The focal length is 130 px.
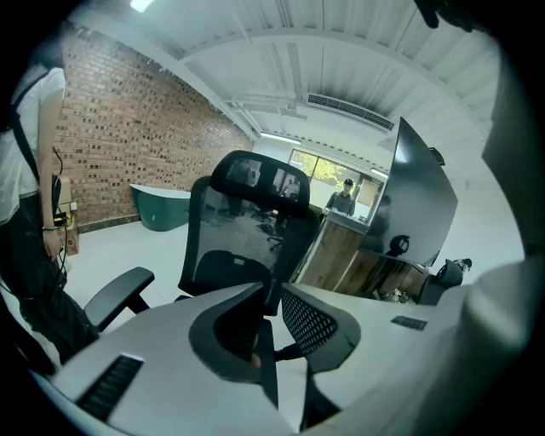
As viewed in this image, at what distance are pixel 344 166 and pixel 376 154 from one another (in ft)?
3.868

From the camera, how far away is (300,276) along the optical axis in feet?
3.851

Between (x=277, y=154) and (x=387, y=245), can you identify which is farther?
(x=277, y=154)

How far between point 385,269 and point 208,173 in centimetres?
371.6

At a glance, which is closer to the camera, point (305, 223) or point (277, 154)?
point (305, 223)

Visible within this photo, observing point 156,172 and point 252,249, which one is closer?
point 252,249

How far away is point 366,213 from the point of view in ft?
12.208

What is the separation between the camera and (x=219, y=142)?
286.0 centimetres

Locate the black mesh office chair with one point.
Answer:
(225, 225)

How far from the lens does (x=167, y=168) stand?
189.3 cm

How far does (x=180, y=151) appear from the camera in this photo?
79.13 inches

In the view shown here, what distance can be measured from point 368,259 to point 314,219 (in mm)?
873

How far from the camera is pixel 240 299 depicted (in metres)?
0.073

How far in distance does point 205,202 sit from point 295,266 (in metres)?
0.434

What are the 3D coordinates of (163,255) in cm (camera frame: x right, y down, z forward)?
(-129.7, 47.2, 121.9)

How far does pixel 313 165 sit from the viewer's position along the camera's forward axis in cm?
384.2

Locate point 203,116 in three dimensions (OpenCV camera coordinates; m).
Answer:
(-1.439, -2.078, 2.076)

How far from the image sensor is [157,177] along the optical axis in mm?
1788
